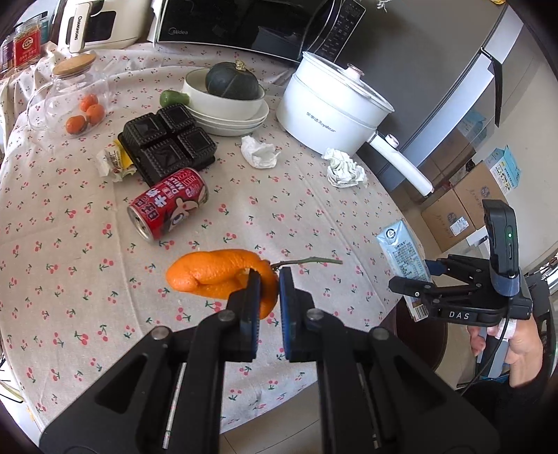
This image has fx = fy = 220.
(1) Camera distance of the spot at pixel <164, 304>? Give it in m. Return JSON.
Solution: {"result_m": 0.186}
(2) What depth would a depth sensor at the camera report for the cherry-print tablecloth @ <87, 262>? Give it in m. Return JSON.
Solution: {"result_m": 0.167}
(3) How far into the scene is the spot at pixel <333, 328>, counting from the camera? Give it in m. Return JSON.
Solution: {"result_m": 0.068}
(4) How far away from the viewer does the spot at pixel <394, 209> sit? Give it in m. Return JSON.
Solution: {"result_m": 0.452}
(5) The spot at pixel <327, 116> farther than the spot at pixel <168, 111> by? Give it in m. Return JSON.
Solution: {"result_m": 0.106}
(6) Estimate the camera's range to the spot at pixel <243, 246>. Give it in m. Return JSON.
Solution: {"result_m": 0.259}
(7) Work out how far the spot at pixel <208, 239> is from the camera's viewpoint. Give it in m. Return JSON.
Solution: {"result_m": 0.245}
